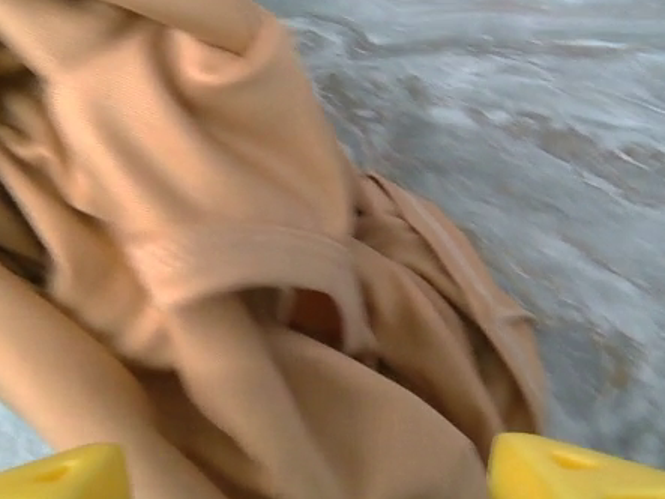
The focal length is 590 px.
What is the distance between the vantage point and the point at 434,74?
0.44 m

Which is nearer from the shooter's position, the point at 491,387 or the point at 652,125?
the point at 491,387

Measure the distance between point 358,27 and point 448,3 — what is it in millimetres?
76

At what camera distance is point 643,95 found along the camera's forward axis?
38.2 centimetres

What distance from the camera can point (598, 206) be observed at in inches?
13.43

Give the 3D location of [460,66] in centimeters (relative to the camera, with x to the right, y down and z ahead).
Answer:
(9.4, -13.5, 43.8)

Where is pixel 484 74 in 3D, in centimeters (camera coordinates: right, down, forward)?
(10.9, -12.6, 42.7)

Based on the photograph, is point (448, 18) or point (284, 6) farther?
point (284, 6)

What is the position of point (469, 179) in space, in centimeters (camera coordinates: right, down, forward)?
(8.6, -4.4, 37.4)

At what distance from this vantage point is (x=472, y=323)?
0.922ft

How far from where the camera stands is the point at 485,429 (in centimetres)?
24.0

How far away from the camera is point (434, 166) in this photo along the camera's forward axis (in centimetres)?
38.6

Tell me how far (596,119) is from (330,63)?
206 mm

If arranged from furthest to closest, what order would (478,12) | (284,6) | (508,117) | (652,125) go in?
(284,6) → (478,12) → (508,117) → (652,125)

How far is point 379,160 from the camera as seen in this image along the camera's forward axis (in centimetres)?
40.1

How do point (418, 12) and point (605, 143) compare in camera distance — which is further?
point (418, 12)

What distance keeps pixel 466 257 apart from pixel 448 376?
0.250 feet

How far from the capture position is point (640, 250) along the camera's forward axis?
1.050 feet

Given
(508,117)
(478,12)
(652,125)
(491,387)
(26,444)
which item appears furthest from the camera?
(478,12)

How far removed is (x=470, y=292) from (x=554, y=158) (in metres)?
0.14

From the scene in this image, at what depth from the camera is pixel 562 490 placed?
73mm

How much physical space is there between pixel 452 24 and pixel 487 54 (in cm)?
4.9

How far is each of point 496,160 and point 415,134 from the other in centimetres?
6.0
